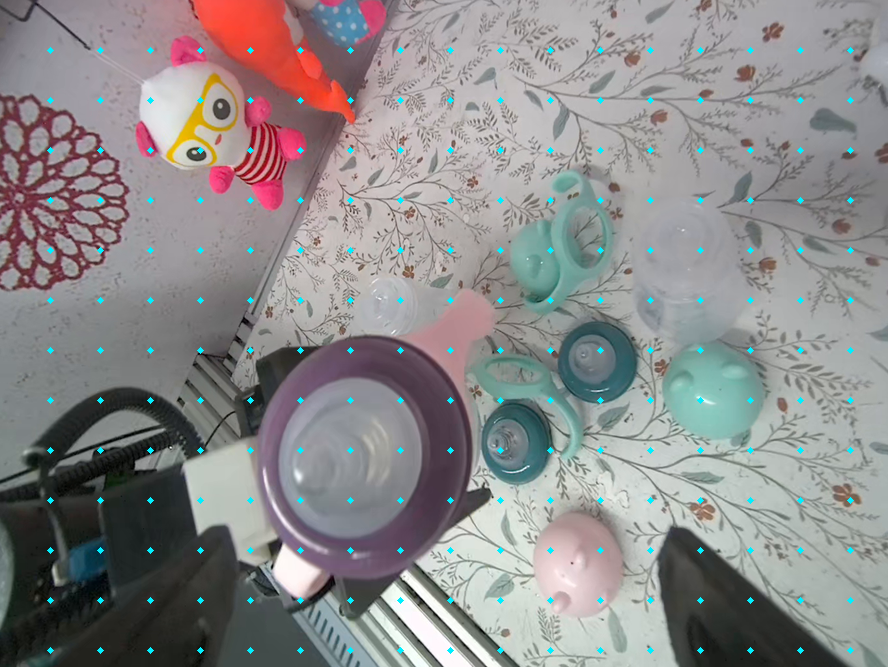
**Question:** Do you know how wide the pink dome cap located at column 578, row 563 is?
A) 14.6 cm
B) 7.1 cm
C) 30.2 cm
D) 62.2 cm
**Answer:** B)

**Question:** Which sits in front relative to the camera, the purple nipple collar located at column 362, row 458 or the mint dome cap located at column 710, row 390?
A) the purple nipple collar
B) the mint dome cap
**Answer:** A)

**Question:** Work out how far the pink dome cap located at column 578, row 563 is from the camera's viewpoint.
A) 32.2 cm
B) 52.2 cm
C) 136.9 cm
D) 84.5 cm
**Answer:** A)

